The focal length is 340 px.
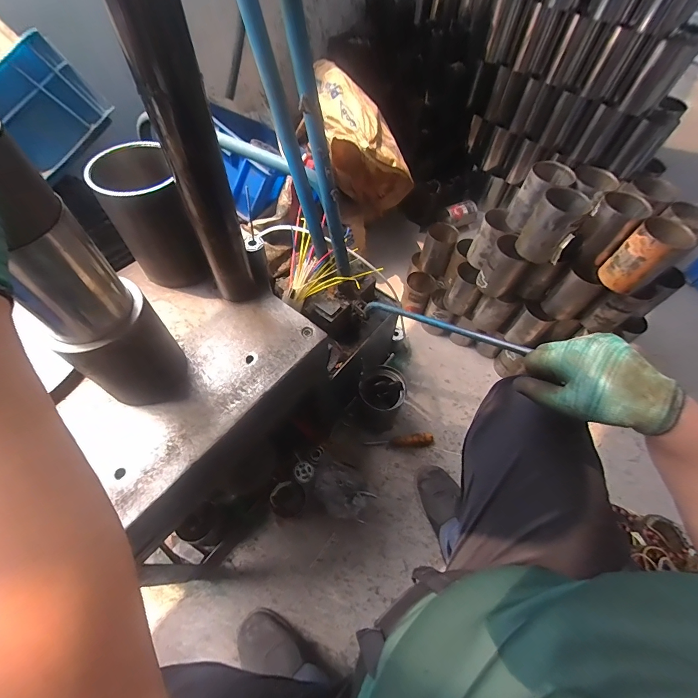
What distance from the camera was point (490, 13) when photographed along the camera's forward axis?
1.10 metres

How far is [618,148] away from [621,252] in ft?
2.24

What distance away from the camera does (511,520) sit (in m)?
0.47

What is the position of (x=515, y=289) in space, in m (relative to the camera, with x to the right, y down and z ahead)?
(0.425, -0.153, 0.881)

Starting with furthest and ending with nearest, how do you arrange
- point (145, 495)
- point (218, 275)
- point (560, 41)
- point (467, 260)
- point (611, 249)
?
point (560, 41) → point (467, 260) → point (611, 249) → point (218, 275) → point (145, 495)

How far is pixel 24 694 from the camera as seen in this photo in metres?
0.12

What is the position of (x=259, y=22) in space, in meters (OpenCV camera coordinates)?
(-0.111, -0.406, 0.428)

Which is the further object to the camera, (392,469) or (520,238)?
(392,469)

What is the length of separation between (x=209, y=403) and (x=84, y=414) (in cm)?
17.6

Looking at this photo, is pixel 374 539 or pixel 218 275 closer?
pixel 218 275

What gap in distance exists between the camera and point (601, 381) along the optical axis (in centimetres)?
34.7

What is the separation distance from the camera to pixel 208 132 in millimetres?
401

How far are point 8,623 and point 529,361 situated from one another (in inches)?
17.54

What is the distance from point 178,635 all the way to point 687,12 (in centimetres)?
188.7

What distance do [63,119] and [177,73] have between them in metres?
0.33

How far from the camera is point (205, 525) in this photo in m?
0.77

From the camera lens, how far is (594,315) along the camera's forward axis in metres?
0.82

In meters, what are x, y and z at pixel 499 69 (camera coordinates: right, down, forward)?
(0.512, -0.955, 1.175)

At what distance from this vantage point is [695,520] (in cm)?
35.8

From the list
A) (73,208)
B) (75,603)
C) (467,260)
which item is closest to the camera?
(75,603)

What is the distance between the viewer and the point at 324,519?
822mm

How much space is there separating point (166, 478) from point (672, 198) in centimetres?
109.6

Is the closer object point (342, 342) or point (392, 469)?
point (342, 342)
